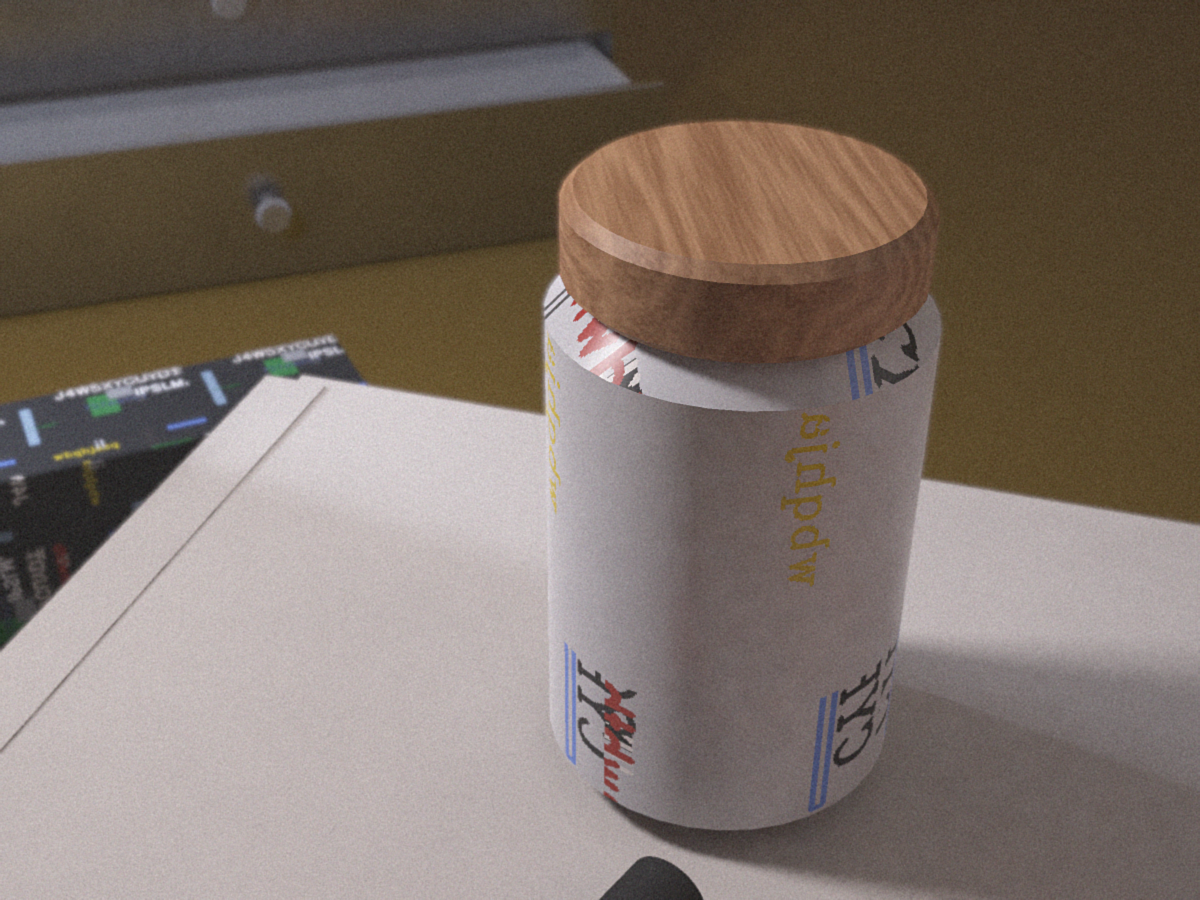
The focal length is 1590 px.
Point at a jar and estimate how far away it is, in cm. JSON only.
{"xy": [734, 463], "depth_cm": 22.1}
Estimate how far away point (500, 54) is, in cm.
151.9
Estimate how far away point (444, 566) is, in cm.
33.0
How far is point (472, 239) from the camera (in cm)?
138.7
